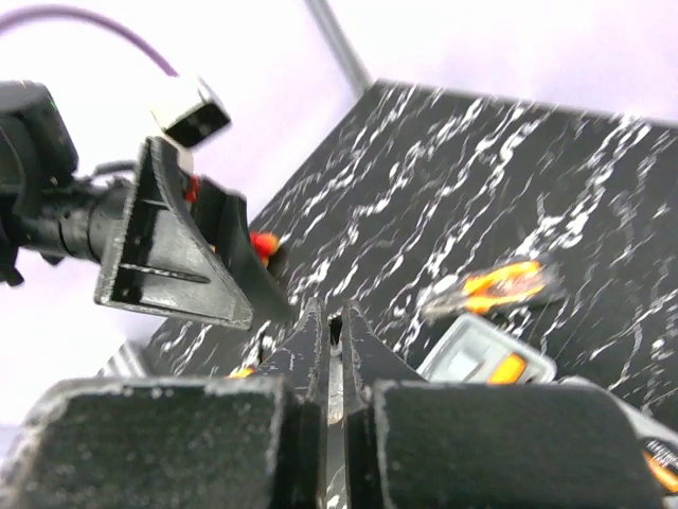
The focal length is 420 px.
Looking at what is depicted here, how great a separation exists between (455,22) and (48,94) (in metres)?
0.58

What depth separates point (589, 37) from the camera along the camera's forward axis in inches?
20.10

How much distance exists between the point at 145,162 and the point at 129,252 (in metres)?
0.05

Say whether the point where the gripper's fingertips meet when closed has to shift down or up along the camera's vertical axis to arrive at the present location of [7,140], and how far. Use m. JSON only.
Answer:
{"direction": "up", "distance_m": 0.090}

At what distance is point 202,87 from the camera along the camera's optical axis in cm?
28.4

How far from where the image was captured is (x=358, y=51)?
0.85 meters

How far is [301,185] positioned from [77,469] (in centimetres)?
80.6

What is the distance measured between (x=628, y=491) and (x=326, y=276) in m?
0.63

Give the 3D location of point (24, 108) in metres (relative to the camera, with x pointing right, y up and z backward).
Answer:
(-0.191, 0.090, -0.246)

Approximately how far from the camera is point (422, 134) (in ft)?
2.40

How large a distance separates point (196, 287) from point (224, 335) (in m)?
0.49

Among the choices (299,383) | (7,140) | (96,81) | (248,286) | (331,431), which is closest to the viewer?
(299,383)

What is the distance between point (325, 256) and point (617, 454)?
65.6 cm

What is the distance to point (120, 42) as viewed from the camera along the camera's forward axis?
2.018 feet

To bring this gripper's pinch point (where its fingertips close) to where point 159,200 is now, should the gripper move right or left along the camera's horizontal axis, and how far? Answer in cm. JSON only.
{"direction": "left", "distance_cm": 10.6}

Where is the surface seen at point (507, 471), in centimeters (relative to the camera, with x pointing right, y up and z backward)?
(1.2, -1.5, -3.0)

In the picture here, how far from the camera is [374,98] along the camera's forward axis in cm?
86.1

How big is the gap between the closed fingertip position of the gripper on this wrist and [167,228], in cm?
14.2

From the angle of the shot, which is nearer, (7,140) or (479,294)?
(7,140)

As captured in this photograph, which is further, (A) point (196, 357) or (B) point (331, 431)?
(A) point (196, 357)

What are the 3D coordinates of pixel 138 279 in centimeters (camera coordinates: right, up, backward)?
(-12.0, -1.2, -24.1)

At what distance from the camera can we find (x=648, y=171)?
0.51 metres

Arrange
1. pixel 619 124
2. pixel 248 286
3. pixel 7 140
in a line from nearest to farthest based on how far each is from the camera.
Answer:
pixel 7 140, pixel 248 286, pixel 619 124

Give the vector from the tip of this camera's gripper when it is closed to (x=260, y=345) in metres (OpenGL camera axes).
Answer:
(-0.128, -0.115, -0.497)

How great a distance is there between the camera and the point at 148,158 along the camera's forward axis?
23.7 centimetres

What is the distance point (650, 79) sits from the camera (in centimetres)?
50.2

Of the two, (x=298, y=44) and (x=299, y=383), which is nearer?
(x=299, y=383)
